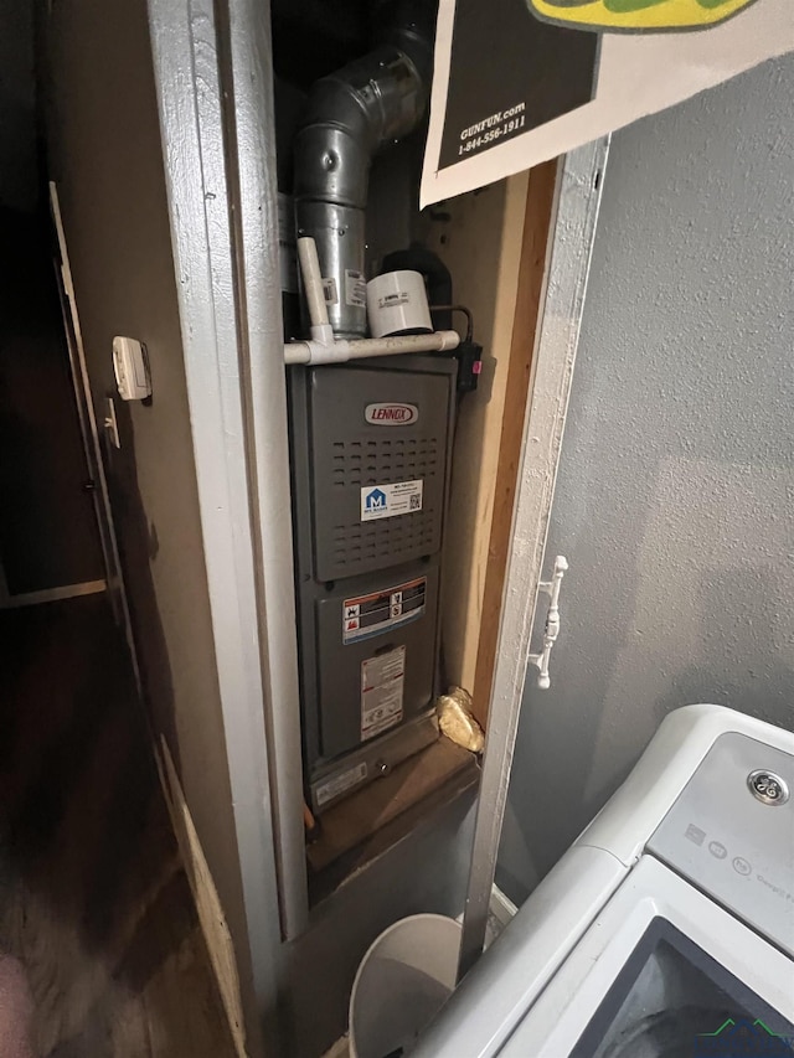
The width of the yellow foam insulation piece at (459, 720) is 0.1 m.
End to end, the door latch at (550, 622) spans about 0.2 m.
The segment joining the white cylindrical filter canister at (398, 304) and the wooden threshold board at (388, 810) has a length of 1.2 m.
